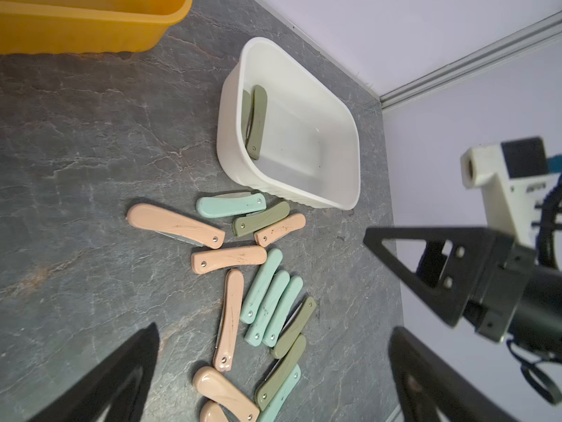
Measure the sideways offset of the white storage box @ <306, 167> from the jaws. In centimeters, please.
right: 7.0cm
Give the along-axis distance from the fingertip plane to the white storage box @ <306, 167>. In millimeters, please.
~326mm
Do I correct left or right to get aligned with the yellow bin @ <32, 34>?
left
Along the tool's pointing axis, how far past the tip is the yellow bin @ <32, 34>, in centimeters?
~12.9cm
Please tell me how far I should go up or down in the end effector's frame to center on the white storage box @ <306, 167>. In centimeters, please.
down: 3.7cm
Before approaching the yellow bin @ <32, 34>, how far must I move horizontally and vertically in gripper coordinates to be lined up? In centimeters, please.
left: 15.7cm, up: 11.4cm
